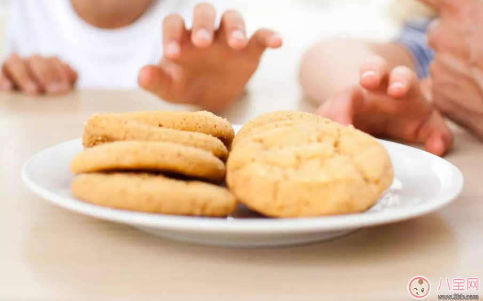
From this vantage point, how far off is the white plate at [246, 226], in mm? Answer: Roughly 311 mm.
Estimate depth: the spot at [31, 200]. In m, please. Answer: About 0.388 m from the camera.
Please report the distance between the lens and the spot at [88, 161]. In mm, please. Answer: That's 345 mm.
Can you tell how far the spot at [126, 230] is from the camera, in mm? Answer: About 351 mm.
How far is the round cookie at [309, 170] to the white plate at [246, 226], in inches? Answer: They're about 1.7 in apart.
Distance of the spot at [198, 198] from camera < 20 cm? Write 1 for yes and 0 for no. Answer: 0
